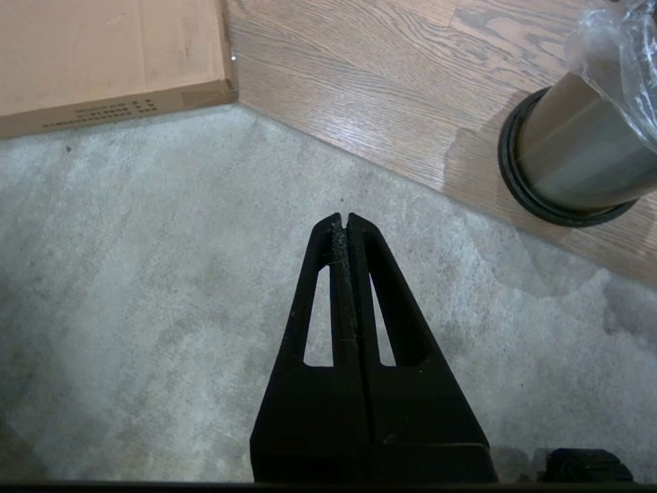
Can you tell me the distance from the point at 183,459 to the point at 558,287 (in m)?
0.633

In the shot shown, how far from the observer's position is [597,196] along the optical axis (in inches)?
24.87

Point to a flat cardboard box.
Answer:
[38,61]

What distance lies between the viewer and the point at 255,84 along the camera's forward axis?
0.767 meters

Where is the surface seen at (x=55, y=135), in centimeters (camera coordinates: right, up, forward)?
(-46.8, 19.0, 73.9)

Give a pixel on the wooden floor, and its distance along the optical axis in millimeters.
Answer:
[388, 89], 768 millimeters

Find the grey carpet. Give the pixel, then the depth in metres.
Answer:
(108, 287), 0.699 metres

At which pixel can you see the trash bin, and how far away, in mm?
[580, 165], 593 mm

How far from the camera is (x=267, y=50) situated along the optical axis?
779 mm

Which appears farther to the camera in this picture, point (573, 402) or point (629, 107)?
point (573, 402)

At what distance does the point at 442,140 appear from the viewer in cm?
75.1

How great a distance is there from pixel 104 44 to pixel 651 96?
2.367 feet

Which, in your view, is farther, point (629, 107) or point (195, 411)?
point (195, 411)

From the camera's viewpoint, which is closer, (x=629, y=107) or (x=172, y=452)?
(x=629, y=107)

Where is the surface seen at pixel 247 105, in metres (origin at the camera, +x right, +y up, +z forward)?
(-0.140, 0.239, 0.759)

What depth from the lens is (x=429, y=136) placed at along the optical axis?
0.752 m

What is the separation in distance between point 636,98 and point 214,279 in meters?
0.575

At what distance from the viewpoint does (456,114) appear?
762 millimetres

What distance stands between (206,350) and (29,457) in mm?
319

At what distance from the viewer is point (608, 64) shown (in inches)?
17.70

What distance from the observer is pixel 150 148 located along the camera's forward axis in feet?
2.423
